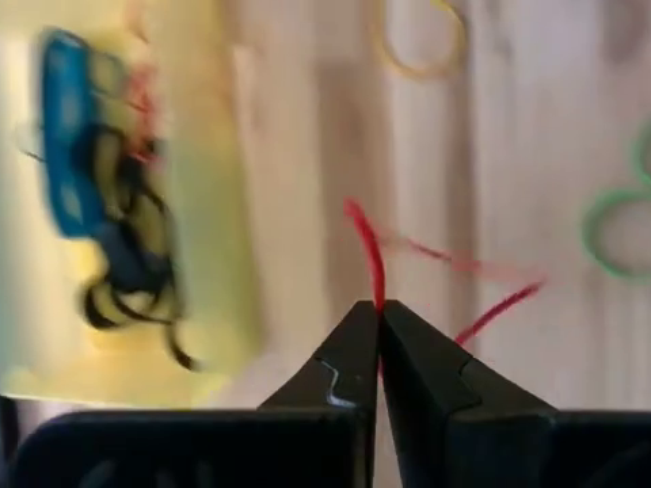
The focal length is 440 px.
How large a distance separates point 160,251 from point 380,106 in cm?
16.8

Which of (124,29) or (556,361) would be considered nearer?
(556,361)

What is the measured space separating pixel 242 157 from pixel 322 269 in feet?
0.28

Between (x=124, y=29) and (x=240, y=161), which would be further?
(x=124, y=29)

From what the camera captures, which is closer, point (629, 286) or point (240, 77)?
point (629, 286)

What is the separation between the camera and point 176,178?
8.87 inches

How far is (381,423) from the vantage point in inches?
10.14

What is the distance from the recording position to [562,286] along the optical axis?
0.679 ft

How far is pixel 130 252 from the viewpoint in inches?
11.56

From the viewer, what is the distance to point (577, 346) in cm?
20.7

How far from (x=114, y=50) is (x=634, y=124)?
316 mm

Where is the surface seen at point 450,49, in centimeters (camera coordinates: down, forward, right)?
(-9.7, 21.6, 6.3)

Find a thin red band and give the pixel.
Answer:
[377, 267]

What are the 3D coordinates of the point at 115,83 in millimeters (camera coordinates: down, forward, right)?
(-111, 310, -145)

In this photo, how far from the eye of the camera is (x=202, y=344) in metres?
0.23

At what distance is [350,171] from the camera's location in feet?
0.81

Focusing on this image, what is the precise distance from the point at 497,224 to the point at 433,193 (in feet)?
0.12

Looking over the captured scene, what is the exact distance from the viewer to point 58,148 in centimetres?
31.4
